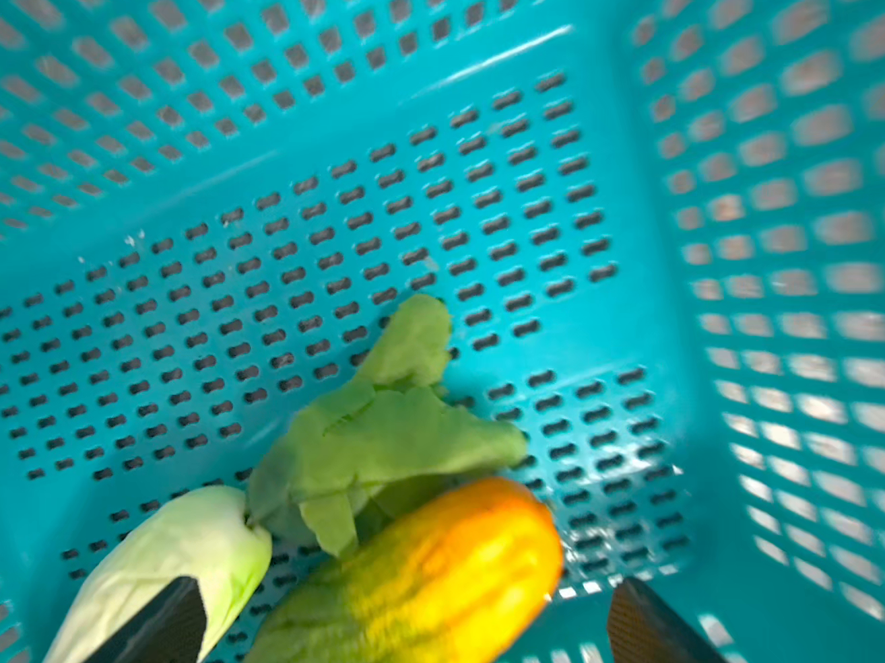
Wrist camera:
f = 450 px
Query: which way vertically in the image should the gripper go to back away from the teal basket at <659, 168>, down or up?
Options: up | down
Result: down
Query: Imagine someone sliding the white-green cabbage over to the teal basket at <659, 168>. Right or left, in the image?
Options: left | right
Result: right
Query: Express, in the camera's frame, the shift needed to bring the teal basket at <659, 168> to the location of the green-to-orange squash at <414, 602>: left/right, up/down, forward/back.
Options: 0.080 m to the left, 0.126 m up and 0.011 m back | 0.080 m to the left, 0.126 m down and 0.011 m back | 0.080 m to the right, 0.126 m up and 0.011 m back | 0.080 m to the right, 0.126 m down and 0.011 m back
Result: 0.080 m to the left, 0.126 m down and 0.011 m back
